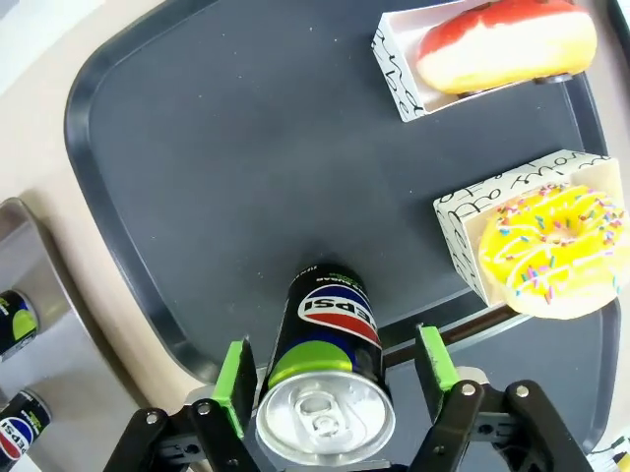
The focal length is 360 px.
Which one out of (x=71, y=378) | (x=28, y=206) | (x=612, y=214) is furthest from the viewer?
(x=71, y=378)

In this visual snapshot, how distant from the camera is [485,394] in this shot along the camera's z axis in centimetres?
9.5

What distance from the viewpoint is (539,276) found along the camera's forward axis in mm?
134

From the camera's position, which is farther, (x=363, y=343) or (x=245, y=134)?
(x=245, y=134)

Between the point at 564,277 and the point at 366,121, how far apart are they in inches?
5.34

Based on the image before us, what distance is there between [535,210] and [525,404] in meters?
0.114

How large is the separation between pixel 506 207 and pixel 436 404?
0.368 ft

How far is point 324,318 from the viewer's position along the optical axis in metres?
0.149

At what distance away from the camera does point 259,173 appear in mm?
211

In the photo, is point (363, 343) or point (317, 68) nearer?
point (363, 343)

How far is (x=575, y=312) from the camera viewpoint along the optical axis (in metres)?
0.129

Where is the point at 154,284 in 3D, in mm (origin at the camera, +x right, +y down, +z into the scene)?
(-115, 31, 236)

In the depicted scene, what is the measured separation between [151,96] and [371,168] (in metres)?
0.147

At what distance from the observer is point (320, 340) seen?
0.132 m

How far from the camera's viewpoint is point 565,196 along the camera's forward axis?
157mm

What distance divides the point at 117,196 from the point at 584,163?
11.59 inches

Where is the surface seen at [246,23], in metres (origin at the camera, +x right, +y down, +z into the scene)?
(-0.041, -0.131, 0.184)

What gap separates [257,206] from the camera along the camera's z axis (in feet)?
0.711

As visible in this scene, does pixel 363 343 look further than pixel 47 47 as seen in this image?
No

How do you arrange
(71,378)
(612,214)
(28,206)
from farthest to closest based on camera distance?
(71,378) > (28,206) > (612,214)

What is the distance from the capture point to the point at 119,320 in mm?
248

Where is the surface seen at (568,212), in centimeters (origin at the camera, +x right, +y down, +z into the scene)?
(13.2, -1.5, 15.2)

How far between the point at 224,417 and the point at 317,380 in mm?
35
